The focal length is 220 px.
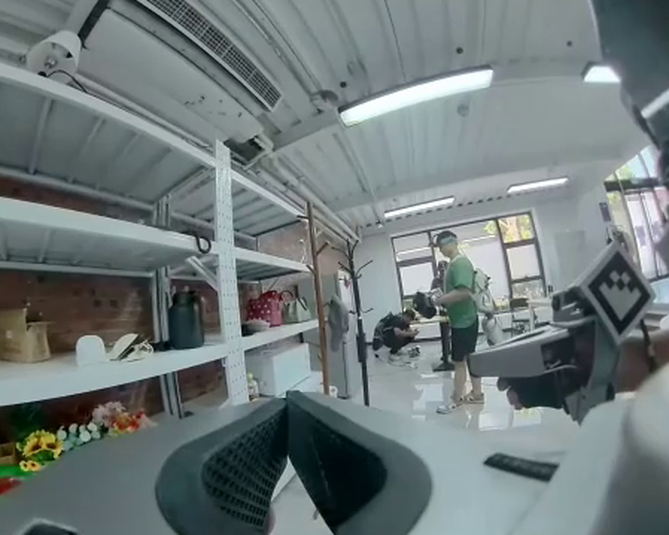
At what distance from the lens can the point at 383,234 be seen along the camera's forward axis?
5546mm

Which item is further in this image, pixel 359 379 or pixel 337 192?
pixel 337 192

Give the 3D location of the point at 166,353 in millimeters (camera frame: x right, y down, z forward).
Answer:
(-536, 276, 560)

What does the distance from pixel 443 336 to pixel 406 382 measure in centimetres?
96.0

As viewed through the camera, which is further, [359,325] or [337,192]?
[337,192]

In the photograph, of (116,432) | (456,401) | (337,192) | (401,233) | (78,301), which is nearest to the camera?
(116,432)

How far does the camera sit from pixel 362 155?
2.81m

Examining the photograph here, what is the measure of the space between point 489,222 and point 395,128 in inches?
164.86

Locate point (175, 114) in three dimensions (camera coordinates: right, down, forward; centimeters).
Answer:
(-103.4, -111.7, 117.0)

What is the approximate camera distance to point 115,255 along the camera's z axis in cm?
61.2

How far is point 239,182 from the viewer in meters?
1.07

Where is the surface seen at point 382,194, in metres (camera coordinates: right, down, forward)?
(0.799, -1.200, 3.724)

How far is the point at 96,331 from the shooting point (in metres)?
0.69

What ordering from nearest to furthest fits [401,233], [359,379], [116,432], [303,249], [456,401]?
[116,432]
[456,401]
[359,379]
[303,249]
[401,233]

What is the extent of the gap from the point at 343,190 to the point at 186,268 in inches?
116.08

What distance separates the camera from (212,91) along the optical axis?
44.46 inches

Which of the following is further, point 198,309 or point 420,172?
point 420,172

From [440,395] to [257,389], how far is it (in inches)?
85.37

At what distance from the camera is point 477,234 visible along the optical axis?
17.193 ft

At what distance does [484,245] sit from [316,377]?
538.3cm

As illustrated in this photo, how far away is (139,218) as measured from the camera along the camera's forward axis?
40.56 inches

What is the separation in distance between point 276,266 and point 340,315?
469 mm

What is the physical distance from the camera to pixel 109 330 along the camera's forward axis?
2.501 feet
